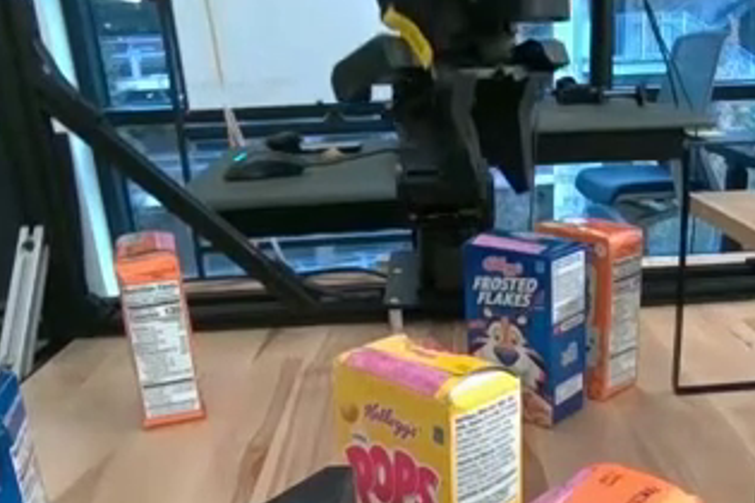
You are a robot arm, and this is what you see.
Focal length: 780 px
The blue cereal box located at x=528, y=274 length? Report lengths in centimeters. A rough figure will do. It measures roughly 13 cm.
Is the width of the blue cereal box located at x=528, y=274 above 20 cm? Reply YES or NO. NO.
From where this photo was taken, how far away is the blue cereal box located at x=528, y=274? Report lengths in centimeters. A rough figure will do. Somewhere near 50 cm.
